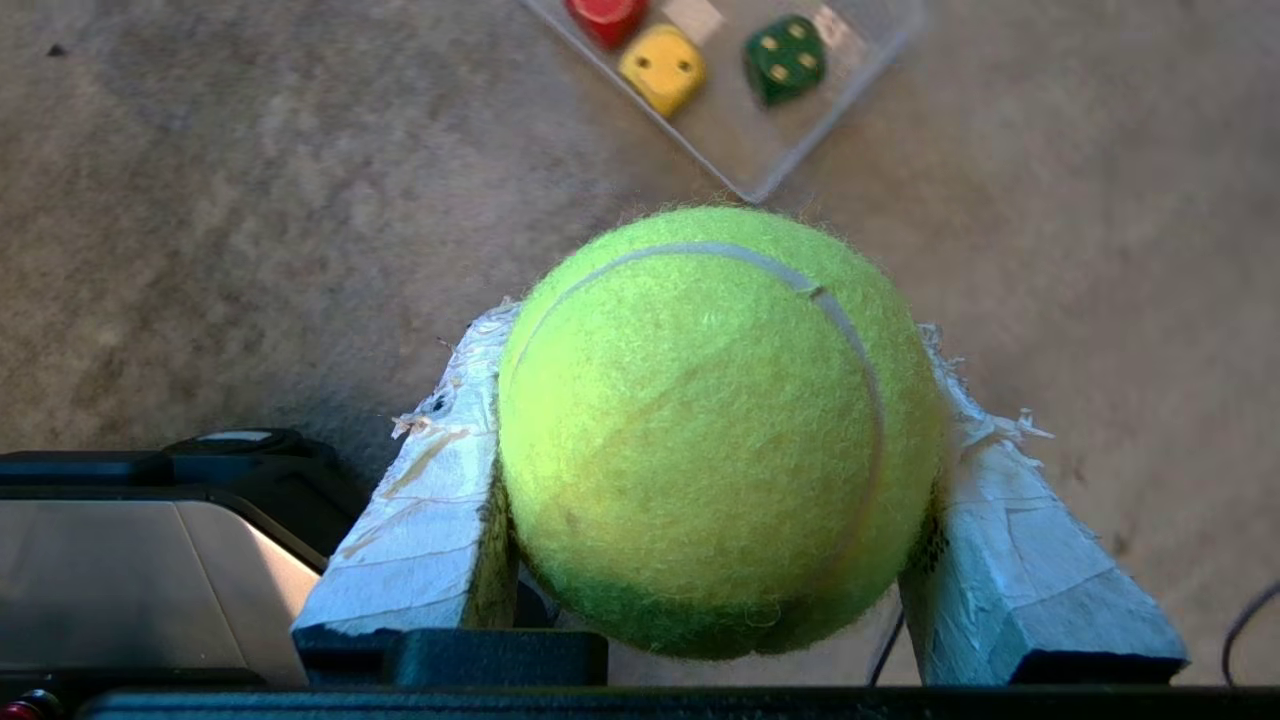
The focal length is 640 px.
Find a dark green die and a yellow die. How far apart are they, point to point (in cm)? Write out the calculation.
Dark green die: at (785, 58), depth ≈ 46.4 cm
Yellow die: at (663, 66), depth ≈ 46.8 cm
Offset in the image plane ≈ 8.9 cm
Depth offset = 46.8 - 46.4 = 0.4 cm
Total distance = sqrt(offset in the image plane^2 + depth offset^2) = sqrt(8.9^2 + 0.4^2) = 8.9 cm
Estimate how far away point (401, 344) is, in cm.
56.1
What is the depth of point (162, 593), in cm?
32.8
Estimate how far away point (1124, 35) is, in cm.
50.8
